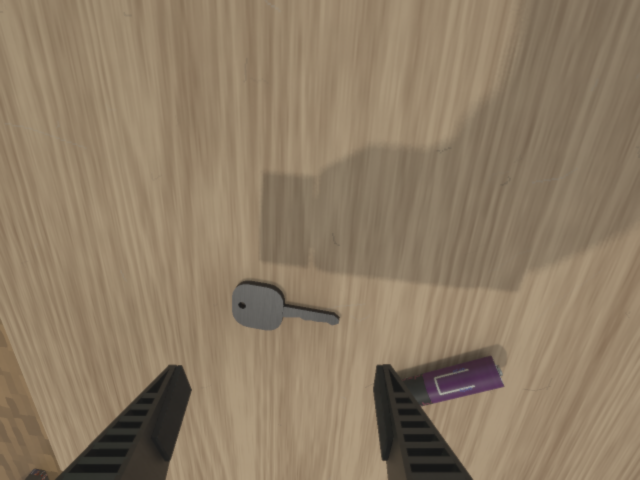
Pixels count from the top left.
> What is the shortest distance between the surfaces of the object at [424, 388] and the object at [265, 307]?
4.3cm
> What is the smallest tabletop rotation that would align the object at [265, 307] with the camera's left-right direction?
6 deg
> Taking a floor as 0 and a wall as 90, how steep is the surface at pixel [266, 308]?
0 deg
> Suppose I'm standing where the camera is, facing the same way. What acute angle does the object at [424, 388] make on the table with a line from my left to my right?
28 deg
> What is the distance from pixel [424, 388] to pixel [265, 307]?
8.5cm
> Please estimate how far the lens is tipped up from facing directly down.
26 deg
